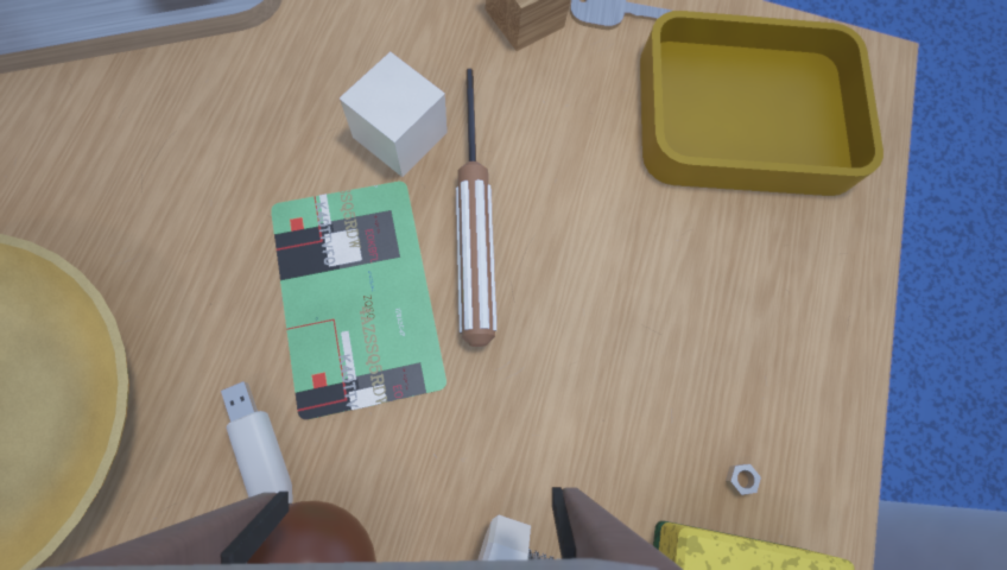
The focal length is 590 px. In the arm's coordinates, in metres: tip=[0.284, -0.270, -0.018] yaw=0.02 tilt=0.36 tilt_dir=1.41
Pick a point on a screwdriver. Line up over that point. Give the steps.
Screwdriver: at (475, 241)
Where the gripper would land: (436, 486)
Gap right in the image ≈ 0.014 m
Gap up in the image ≈ 0.087 m
Image right, in the arm's axes = (cos(yaw), sin(yaw)) = (cos(0.02), sin(0.02)) = (1.000, 0.020)
Image up, in the arm's axes = (-sin(yaw), cos(yaw)) = (-0.020, 1.000)
Move = gap right × image right + gap up × image up = 0.014 × (1.000, 0.020) + 0.087 × (-0.020, 1.000) = (0.012, 0.087) m
Target = tip + move = (0.284, -0.270) + (0.012, 0.087) = (0.296, -0.183) m
Length of the move = √(0.012² + 0.087²) = 0.088 m
Lined up to begin with (within 0.02 m)? 0.088 ≥ 0.02, so no
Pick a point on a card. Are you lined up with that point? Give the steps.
Card: at (355, 301)
Where the gripper would land: (436, 486)
Gap right in the image ≈ -0.032 m
Gap up in the image ≈ 0.067 m
Image right, in the arm's axes = (cos(yaw), sin(yaw)) = (cos(0.02), sin(0.02)) = (1.000, 0.020)
Image up, in the arm's axes = (-sin(yaw), cos(yaw)) = (-0.020, 1.000)
Move = gap right × image right + gap up × image up = -0.032 × (1.000, 0.020) + 0.067 × (-0.020, 1.000) = (-0.033, 0.066) m
Target = tip + move = (0.284, -0.270) + (-0.033, 0.066) = (0.251, -0.204) m
Length of the move = √((-0.033)² + 0.066²) = 0.074 m
Lined up (within 0.02 m)? 0.074 ≥ 0.02, so no
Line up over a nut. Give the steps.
Nut: at (751, 475)
Where the gripper would land: (436, 486)
Gap right in the image ≈ 0.112 m
Gap up in the image ≈ 0.002 m
Image right, in the arm's axes = (cos(yaw), sin(yaw)) = (cos(0.02), sin(0.02)) = (1.000, 0.020)
Image up, in the arm's axes = (-sin(yaw), cos(yaw)) = (-0.020, 1.000)
Move = gap right × image right + gap up × image up = 0.112 × (1.000, 0.020) + 0.002 × (-0.020, 1.000) = (0.112, 0.004) m
Target = tip + move = (0.284, -0.270) + (0.112, 0.004) = (0.396, -0.266) m
Length of the move = √(0.112² + 0.004²) = 0.112 m
Lined up to begin with (within 0.02 m)? 0.112 ≥ 0.02, so no
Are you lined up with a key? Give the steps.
Key: at (610, 12)
Where the gripper would land: (436, 486)
Gap right in the image ≈ 0.075 m
Gap up in the image ≈ 0.202 m
Image right, in the arm's axes = (cos(yaw), sin(yaw)) = (cos(0.02), sin(0.02)) = (1.000, 0.020)
Image up, in the arm's axes = (-sin(yaw), cos(yaw)) = (-0.020, 1.000)
Move = gap right × image right + gap up × image up = 0.075 × (1.000, 0.020) + 0.202 × (-0.020, 1.000) = (0.071, 0.204) m
Target = tip + move = (0.284, -0.270) + (0.071, 0.204) = (0.355, -0.066) m
Length of the move = √(0.071² + 0.204²) = 0.216 m
Lined up (within 0.02 m)? 0.216 ≥ 0.02, so no
